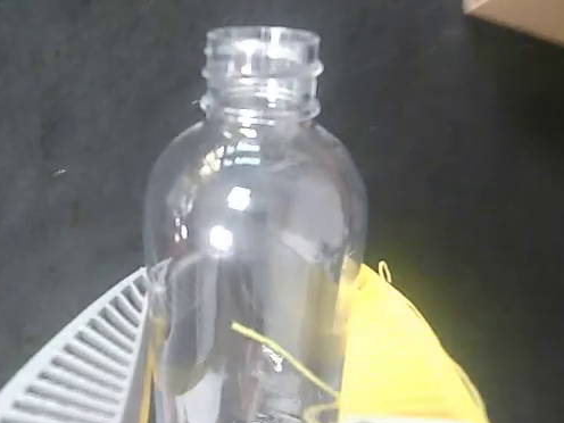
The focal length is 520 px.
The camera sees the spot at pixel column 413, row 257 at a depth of 169 mm.
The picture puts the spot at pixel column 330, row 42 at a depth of 161 mm.
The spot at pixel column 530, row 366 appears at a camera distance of 173 mm.
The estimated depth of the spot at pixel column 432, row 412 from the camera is 86 mm.
